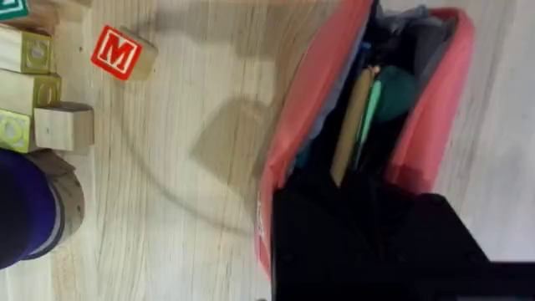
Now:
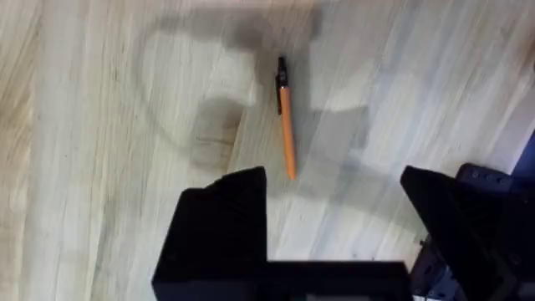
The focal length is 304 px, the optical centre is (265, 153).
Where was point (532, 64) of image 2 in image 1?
out of view
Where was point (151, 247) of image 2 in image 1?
out of view
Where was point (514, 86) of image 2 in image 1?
out of view
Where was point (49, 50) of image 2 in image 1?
out of view
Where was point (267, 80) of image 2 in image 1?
out of view
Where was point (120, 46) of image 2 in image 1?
out of view
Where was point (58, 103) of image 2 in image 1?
out of view
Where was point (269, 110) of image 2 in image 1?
out of view
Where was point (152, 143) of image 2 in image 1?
out of view
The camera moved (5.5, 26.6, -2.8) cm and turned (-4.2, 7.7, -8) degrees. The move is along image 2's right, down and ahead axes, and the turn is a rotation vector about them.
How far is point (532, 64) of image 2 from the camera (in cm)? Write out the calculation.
In image 1: out of view, so can't triangulate
Depth by eye ≈ 35.9 cm
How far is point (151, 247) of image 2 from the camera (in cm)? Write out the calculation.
In image 1: out of view, so can't triangulate
Depth by eye ≈ 40.4 cm
